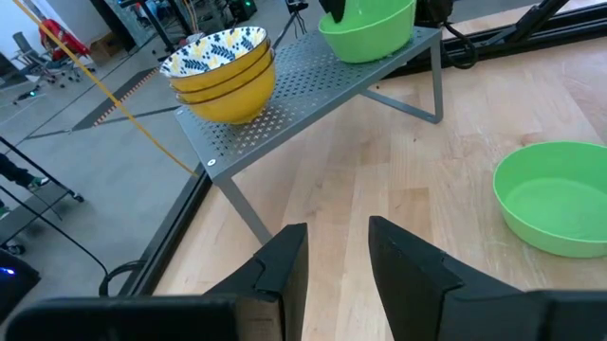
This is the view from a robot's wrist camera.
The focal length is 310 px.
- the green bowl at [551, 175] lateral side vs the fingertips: right
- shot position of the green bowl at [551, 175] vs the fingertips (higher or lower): higher
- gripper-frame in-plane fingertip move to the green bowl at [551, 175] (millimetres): right by 244, then down by 54
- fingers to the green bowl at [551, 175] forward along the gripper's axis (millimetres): 200
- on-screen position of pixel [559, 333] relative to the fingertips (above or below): below
